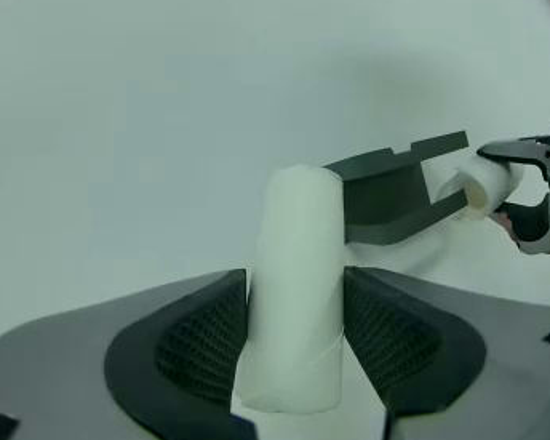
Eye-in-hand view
Give me the range from the camera to the old tube at pixel [298, 285]. (Unit: cm) Digits only. Answer: 10.2
Where along the depth axis is point [419, 154], counting from the camera, in cm? Digits only. Answer: 22.5
How far is point [448, 176] from where the picture was taken, in cm? Digits only. Answer: 34.1
Figure out whether point [251, 24] or point [328, 226] is nearer the camera. Answer: point [328, 226]
Which of these is closer to the viewer: point [210, 4] or point [286, 306]? Answer: point [286, 306]
Depth to point [304, 29], please. (Unit: cm) Digits only. Answer: 26.4
Based on this photo, what's the distance between the old tube at pixel [298, 285] and point [251, 24], in cm? Digits only. Answer: 31.7
How much distance lies between point [304, 29] and point [448, 176], point to point, in cm? Digits only. Answer: 33.1
